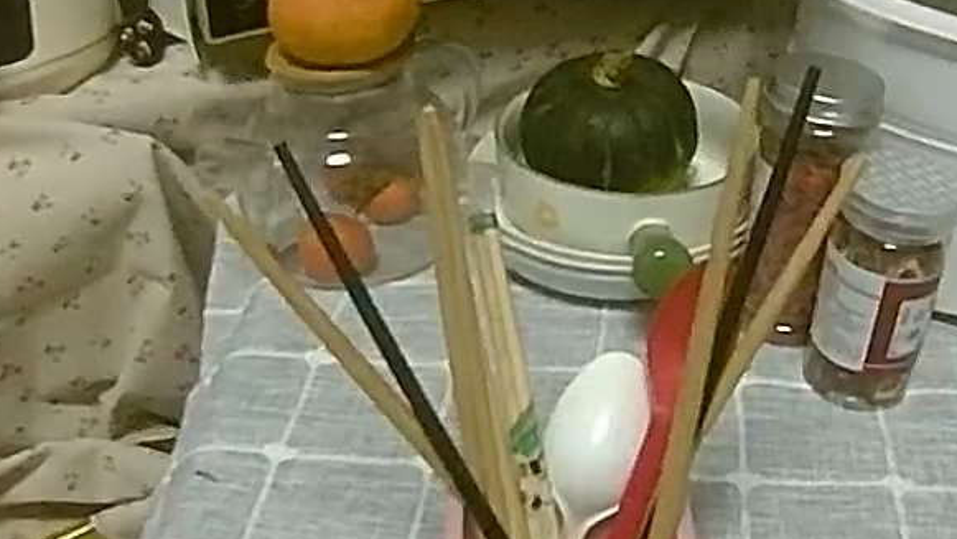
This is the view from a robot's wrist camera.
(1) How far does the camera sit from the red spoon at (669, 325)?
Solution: 11.9 in
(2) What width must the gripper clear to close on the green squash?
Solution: 3.8 in
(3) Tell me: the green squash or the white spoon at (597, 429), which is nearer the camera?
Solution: The white spoon
